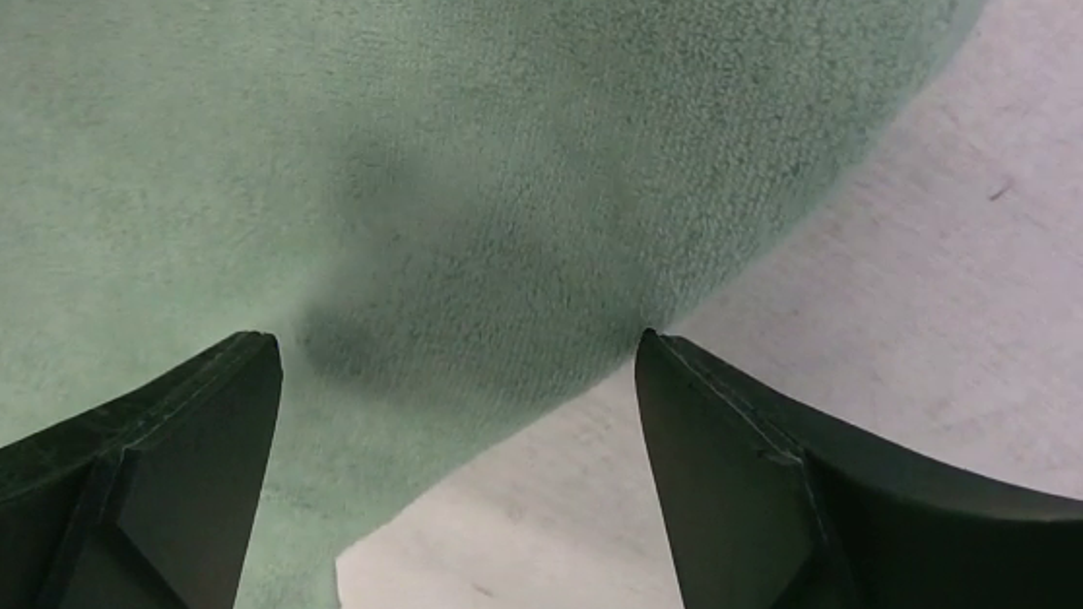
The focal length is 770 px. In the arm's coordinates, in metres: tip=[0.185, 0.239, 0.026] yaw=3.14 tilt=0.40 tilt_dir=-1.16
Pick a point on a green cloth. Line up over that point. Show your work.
Green cloth: pixel (429, 82)
Spot straight below the gripper: (459, 286)
Offset right in the image ≈ -0.007 m
Offset up in the image ≈ 0.043 m
Image right, in the arm's axes = (cos(yaw), sin(yaw)) = (cos(3.14), sin(3.14)) = (-1.000, 0.002)
Image up, in the arm's axes = (-sin(yaw), cos(yaw)) = (-0.002, -1.000)
Move = offset right · image right + offset up · image up = -0.007 · (-1.000, 0.002) + 0.043 · (-0.002, -1.000) = (0.007, -0.043) m
Goal = tip + move = (0.185, 0.239) + (0.007, -0.043) = (0.192, 0.196) m
Distance to move = √(0.007² + (-0.043)²) = 0.044 m
Lined up to begin with (within 0.02 m)? 0.044 ≥ 0.02, so no
